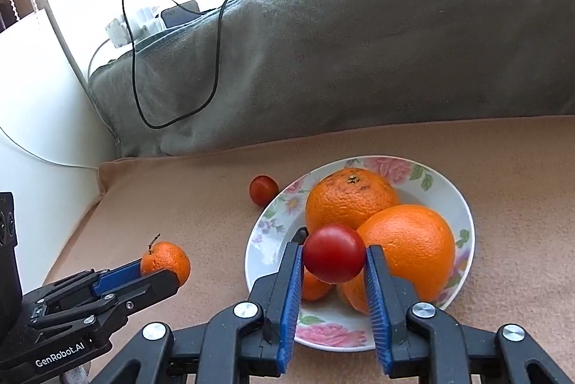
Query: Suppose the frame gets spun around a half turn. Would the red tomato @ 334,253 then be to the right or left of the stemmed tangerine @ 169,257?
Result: Left.
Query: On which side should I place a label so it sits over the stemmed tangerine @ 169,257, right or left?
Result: Left.
